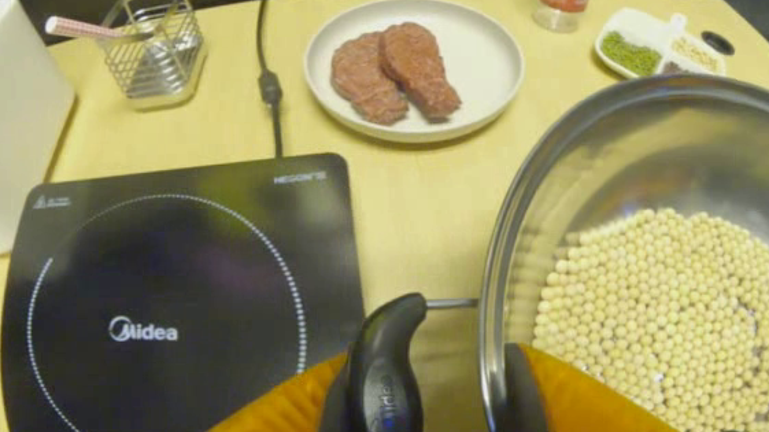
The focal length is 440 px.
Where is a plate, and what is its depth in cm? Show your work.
Pixel: (479, 50)
Edge pixels: (304, 70), (524, 70)
Apparent size = 524 − 304 = 220 px
Actual size ≈ 21.5 cm
Depth = focal length × actual size / apparent size = 440 × 21.5 / 220 = 43.0 cm
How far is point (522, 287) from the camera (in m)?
0.171
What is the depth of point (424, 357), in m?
0.252
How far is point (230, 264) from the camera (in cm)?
24.2
